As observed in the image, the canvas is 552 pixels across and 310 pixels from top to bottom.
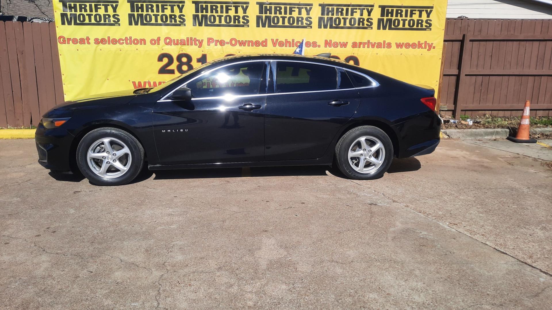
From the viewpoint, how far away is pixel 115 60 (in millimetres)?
8031

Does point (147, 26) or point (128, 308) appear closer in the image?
point (128, 308)

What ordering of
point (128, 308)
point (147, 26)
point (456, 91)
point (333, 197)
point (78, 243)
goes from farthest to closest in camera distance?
point (456, 91) > point (147, 26) > point (333, 197) > point (78, 243) > point (128, 308)

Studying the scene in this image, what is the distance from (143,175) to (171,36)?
3144 millimetres

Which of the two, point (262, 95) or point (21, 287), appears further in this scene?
point (262, 95)

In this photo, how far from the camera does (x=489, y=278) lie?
335 cm

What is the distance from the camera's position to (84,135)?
17.7 feet

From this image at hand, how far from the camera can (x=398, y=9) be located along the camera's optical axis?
8281mm

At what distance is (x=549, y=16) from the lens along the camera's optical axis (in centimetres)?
1278

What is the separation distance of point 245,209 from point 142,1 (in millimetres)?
4961

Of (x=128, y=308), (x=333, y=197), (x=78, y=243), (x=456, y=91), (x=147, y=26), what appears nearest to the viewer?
(x=128, y=308)

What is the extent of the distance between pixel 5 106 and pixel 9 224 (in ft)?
16.9

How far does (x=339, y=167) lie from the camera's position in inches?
226

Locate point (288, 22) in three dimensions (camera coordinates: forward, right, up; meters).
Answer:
(8.12, 0.22, 2.39)

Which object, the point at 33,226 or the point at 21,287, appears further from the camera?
the point at 33,226

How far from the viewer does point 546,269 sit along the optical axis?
11.4 ft

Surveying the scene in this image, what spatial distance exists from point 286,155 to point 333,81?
1110 millimetres

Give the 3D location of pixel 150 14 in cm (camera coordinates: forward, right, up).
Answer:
(790, -220, 248)

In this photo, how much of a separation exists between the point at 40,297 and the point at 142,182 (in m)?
2.70

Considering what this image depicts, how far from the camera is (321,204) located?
4.86 meters

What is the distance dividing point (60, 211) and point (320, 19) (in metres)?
5.59

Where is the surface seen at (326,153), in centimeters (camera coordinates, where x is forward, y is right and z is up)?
(572, 65, 2)

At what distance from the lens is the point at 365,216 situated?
452 cm
